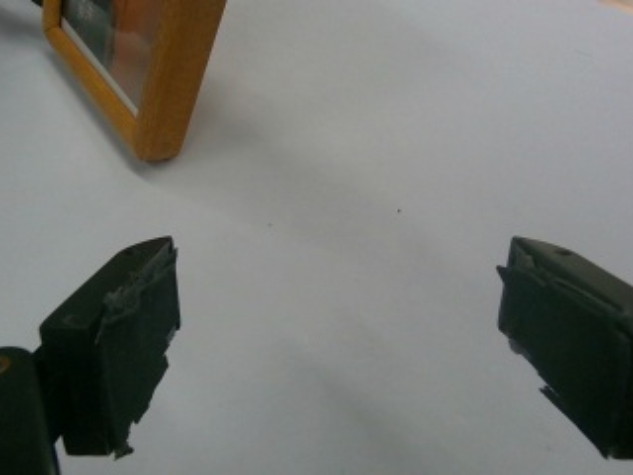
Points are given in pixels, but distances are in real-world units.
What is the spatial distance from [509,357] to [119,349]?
152 mm

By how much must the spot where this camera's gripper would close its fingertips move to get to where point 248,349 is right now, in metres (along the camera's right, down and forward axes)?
(-0.031, 0.036, 0.050)

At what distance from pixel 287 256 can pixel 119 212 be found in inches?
3.09

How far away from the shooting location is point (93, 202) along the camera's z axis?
19.1cm

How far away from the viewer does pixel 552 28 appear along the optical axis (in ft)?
1.002

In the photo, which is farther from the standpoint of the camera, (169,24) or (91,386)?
(169,24)

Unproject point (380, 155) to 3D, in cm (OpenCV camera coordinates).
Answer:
(3.3, -4.2, 22.4)

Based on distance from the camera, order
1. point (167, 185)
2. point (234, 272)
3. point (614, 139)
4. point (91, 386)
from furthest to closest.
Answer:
point (614, 139)
point (167, 185)
point (234, 272)
point (91, 386)

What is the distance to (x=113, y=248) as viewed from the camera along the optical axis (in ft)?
0.591

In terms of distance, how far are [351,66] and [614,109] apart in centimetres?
16.0

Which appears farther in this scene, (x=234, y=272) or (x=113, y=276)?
(x=234, y=272)

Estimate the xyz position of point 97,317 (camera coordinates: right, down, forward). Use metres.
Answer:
(-0.034, 0.012, 0.065)

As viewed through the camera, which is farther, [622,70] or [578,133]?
[622,70]

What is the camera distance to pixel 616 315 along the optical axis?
0.069m

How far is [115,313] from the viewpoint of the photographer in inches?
2.70

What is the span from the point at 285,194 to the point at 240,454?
111 mm

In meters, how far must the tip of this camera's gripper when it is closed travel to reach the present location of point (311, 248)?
0.077

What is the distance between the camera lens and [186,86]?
18.0 cm

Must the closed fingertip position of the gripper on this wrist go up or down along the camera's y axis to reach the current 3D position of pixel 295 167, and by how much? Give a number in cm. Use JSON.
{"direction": "up", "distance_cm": 4.1}

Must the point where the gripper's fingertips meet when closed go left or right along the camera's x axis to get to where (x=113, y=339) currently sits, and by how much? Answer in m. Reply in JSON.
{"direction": "left", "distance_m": 0.037}

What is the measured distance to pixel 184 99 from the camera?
184mm

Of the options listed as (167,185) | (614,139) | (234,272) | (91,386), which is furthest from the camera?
(614,139)

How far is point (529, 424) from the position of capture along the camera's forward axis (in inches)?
6.28

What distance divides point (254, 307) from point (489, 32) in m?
0.253

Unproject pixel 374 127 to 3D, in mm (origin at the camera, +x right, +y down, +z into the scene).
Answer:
(31, -60, 234)

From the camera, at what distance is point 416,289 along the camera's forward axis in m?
0.183

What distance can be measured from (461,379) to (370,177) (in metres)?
0.101
